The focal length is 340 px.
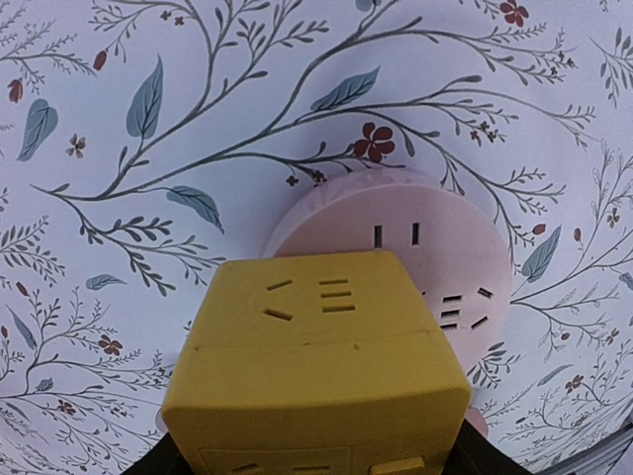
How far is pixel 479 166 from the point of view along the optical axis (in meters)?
0.131

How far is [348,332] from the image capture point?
68 mm

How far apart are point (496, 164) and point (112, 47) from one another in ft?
0.552

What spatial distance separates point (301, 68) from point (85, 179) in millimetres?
101

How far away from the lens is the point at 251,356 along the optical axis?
0.062 metres

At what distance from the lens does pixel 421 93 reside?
12.0 cm

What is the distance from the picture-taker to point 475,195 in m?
0.135

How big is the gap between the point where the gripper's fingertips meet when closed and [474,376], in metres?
0.122

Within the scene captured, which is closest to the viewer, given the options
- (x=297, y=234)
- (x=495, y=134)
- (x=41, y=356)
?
(x=297, y=234)

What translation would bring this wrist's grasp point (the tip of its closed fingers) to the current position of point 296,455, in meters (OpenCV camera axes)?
(-0.006, -0.010, -0.037)

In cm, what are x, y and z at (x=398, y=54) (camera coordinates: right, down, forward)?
(3.0, -6.9, 11.4)

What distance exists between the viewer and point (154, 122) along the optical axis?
116mm

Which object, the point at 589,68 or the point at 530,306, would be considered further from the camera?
the point at 530,306

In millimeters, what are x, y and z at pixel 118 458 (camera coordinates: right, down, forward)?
(-151, 168, 186)

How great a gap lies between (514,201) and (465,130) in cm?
4.2

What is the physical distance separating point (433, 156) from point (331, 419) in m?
0.108

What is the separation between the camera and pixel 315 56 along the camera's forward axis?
0.371 ft

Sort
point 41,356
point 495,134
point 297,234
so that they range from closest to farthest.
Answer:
point 297,234
point 495,134
point 41,356

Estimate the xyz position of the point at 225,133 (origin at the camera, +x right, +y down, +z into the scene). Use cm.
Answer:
(-3.5, -3.9, 12.0)

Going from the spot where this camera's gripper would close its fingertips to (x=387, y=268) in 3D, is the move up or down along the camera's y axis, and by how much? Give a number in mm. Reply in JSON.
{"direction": "up", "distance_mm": 43}

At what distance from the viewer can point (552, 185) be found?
0.136 m

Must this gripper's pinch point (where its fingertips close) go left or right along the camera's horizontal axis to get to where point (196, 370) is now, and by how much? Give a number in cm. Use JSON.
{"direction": "left", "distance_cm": 2.5}

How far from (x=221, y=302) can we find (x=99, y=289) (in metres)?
0.100

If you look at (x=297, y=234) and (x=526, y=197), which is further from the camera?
(x=526, y=197)

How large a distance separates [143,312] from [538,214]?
0.195 metres

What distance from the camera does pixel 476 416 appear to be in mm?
170

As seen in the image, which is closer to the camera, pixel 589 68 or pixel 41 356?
pixel 589 68
